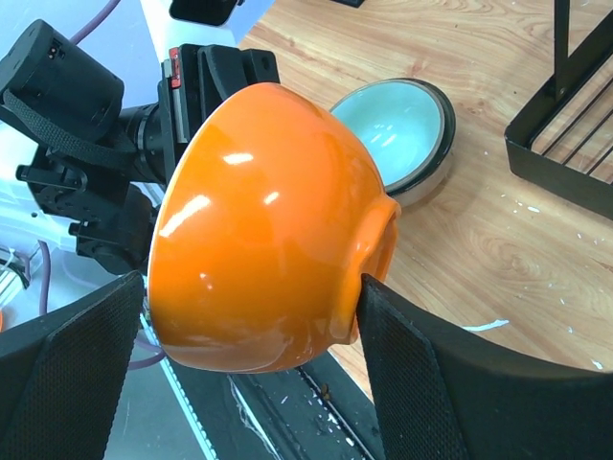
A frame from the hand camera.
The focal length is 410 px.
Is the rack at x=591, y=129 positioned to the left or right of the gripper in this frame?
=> right
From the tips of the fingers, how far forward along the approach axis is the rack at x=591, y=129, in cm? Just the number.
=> 20.3
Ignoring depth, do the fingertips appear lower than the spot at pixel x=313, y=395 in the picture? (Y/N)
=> N
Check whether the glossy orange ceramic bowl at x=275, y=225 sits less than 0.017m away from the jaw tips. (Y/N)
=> N
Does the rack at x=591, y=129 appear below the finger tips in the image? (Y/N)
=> N
